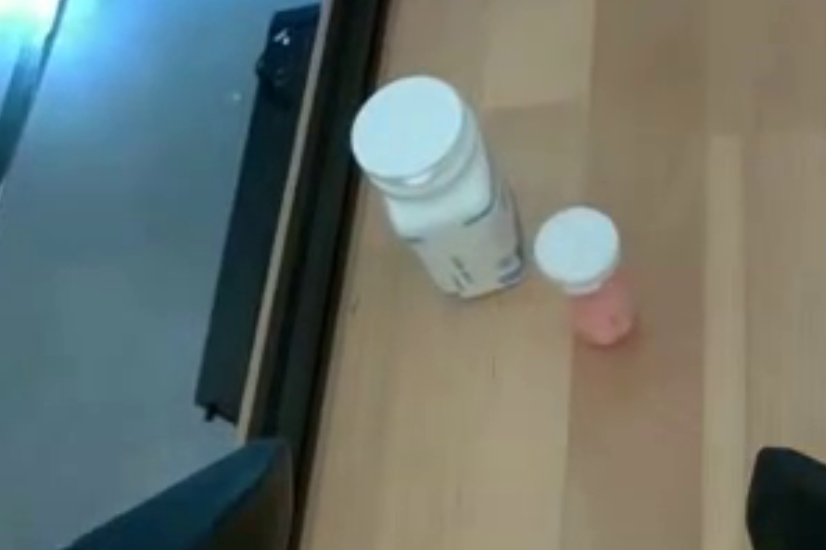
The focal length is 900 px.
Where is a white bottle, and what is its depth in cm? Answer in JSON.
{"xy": [418, 140], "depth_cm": 28.9}
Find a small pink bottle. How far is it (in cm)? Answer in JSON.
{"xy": [579, 237], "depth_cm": 28.2}
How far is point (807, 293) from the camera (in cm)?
31.4
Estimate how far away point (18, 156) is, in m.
1.825
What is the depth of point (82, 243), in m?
1.666
